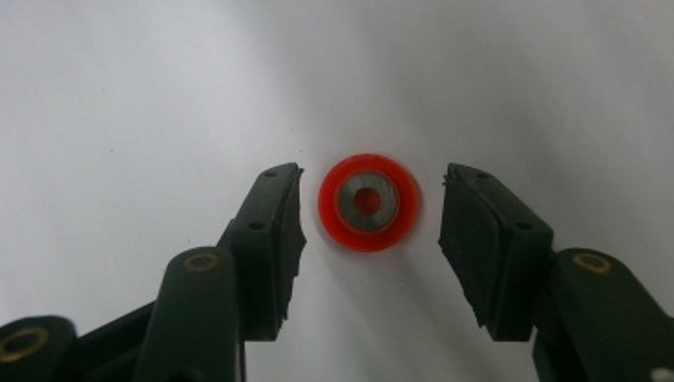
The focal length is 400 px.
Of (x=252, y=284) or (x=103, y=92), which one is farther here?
(x=103, y=92)

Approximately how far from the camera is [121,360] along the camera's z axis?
64 millimetres

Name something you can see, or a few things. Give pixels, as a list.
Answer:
- small red ring-shaped washer [369,203]

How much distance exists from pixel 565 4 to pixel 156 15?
13.9 centimetres

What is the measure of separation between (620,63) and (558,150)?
0.112ft

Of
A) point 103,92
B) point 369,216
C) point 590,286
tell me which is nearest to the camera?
point 590,286

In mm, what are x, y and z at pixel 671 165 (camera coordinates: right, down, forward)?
(101, -8, 118)

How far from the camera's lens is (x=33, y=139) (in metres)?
0.140

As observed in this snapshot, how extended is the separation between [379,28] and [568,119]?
6.7 cm

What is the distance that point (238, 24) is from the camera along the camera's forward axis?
137mm

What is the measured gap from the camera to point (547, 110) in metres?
0.123

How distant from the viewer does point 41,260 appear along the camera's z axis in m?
0.135

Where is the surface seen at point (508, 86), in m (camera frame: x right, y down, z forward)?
(0.055, -0.033, 0.125)

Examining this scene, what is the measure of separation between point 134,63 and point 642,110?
16.8 cm

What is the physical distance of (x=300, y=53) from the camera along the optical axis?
0.437 feet

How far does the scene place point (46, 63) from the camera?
0.468 ft

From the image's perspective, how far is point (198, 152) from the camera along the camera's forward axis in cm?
13.3

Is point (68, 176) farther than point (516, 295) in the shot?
Yes
